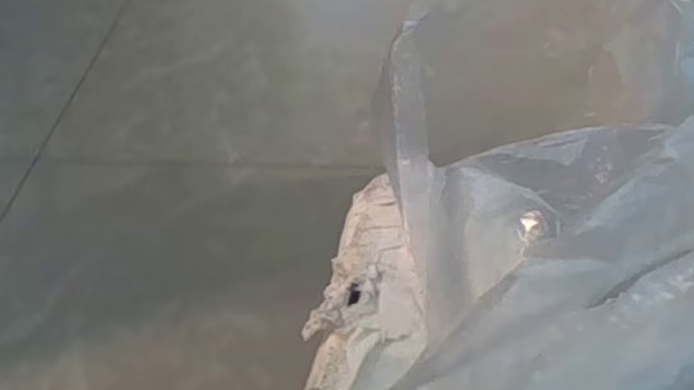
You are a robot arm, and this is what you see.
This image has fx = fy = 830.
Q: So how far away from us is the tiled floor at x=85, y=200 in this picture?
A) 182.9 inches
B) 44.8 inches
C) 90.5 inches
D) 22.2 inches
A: B
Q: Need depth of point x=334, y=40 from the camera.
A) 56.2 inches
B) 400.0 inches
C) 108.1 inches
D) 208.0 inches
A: A
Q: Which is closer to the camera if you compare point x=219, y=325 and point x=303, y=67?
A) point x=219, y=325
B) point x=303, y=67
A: A
